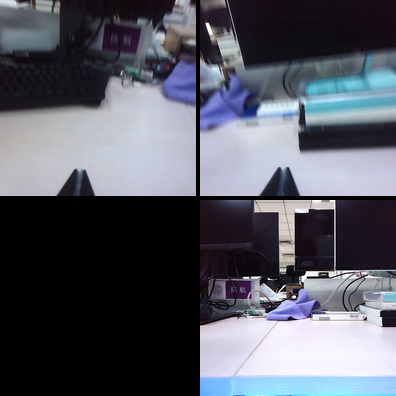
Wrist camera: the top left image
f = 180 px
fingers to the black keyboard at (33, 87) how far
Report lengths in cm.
35.1 cm
